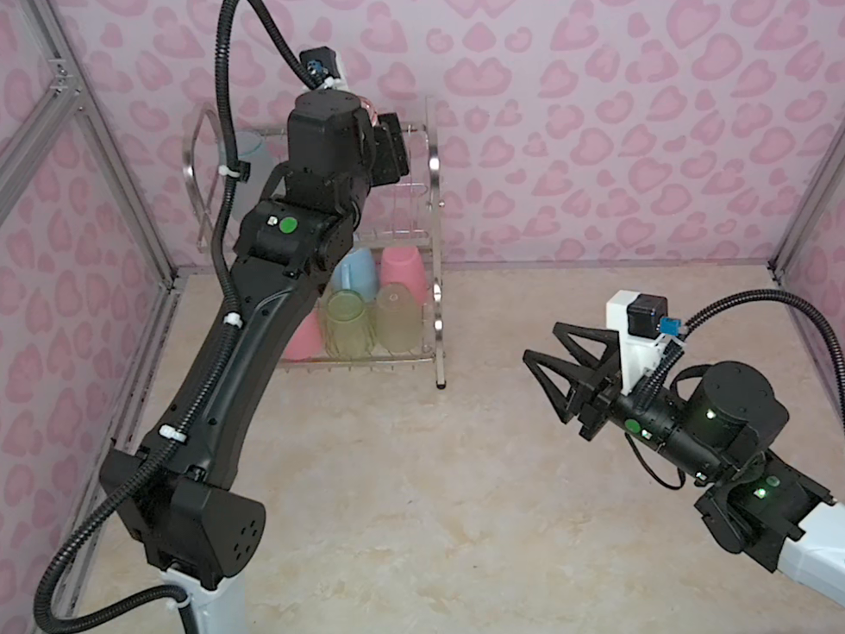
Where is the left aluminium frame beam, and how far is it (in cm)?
(62, 96), 90.7 cm
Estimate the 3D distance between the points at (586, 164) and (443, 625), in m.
0.753
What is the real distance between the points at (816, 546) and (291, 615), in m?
0.621
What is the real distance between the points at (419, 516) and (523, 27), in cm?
71.6
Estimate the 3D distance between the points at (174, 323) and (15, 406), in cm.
34.4
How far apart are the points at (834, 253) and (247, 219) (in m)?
1.029
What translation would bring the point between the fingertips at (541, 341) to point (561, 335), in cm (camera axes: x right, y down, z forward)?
2.4, -0.6, 1.2
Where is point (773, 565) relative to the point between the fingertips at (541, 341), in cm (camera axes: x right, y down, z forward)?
17.5, 18.5, -13.1
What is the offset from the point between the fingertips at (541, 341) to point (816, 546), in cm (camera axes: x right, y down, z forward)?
19.1, 15.6, -16.6
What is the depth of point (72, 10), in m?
0.891
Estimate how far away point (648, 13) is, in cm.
91.3
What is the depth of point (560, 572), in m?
0.869
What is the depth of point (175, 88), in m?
0.982
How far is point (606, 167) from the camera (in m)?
1.104
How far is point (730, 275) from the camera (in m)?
1.219
